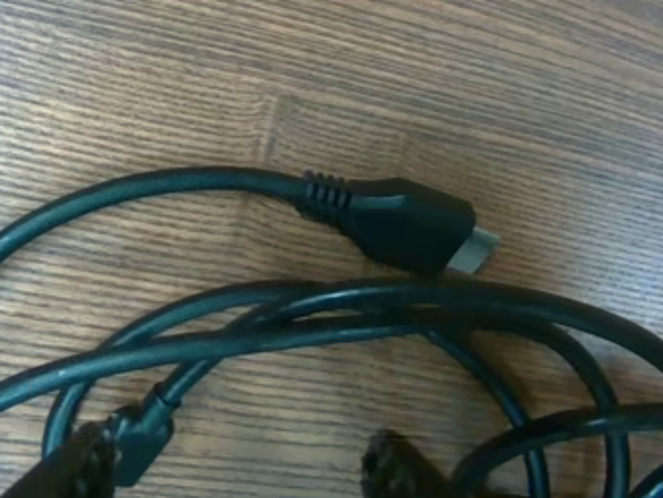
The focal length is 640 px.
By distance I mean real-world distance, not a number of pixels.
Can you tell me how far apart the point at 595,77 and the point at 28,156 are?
15.7cm

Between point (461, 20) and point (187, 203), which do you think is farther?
point (461, 20)

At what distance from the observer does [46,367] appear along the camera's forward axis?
0.123m

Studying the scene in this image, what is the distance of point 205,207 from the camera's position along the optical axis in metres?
0.154

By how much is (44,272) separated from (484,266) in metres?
0.117

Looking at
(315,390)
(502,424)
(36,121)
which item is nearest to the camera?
(36,121)

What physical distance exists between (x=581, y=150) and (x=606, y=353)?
0.203 ft

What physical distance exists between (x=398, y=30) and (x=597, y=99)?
2.58 inches

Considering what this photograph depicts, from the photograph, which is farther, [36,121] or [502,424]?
[502,424]

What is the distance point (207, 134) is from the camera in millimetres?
152

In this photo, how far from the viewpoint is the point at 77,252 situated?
5.66 inches

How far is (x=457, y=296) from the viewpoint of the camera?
0.502 feet

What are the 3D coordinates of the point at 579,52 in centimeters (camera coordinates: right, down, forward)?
(7.0, -5.6, 19.0)

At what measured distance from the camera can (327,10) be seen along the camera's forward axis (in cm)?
16.1

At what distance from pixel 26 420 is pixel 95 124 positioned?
71 mm

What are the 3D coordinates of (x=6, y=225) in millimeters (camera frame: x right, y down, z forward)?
(-74, -5, 137)

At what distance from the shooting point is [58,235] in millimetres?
142

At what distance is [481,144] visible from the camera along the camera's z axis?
0.594 feet

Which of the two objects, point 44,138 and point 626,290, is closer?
point 44,138

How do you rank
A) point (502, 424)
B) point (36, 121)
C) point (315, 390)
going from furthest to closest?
point (502, 424), point (315, 390), point (36, 121)

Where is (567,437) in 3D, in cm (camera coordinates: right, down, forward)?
(6.1, 4.9, 17.7)

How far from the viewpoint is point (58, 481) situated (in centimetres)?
7.1

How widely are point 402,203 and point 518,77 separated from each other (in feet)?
0.189
